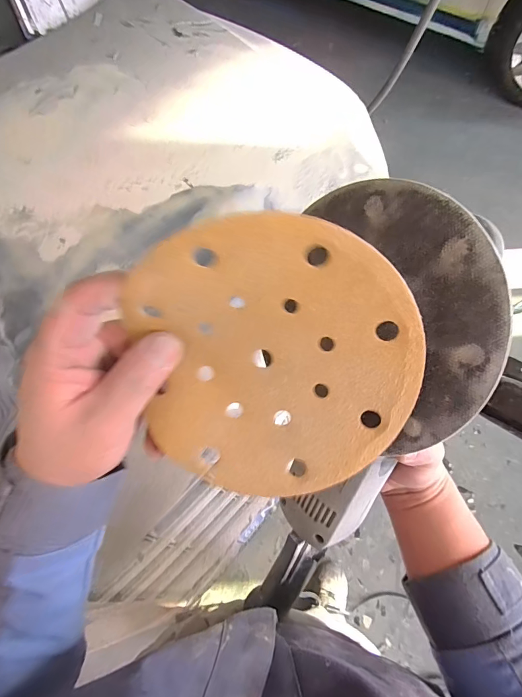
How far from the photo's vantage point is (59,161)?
0.689 m

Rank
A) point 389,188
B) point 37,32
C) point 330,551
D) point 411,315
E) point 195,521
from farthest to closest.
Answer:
point 330,551 > point 37,32 > point 195,521 > point 389,188 > point 411,315

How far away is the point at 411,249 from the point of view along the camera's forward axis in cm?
17.4

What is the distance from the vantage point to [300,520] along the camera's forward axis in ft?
1.033

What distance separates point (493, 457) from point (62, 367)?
1478mm

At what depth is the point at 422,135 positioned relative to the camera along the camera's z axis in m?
2.241

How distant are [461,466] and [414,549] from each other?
1190mm

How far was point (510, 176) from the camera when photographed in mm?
2078

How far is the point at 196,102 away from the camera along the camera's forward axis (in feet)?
2.527

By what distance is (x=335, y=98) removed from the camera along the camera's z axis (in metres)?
0.832

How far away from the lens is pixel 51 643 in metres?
0.240

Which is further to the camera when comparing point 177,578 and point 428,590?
point 177,578

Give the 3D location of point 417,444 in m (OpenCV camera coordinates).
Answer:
(0.077, 0.047, 0.183)

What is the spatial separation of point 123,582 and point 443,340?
69.3 centimetres

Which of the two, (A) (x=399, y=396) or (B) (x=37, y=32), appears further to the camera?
(B) (x=37, y=32)

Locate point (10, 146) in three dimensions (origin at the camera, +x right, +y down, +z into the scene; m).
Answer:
(-0.466, -0.375, 0.697)

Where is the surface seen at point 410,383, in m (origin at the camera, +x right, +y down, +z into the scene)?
(0.068, 0.016, 0.170)

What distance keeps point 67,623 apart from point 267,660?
134mm

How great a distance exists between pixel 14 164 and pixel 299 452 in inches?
30.38

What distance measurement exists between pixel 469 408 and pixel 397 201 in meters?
0.101

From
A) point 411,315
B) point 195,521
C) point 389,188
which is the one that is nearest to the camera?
point 411,315

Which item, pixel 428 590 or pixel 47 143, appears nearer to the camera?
pixel 428 590

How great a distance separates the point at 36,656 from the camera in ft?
0.777
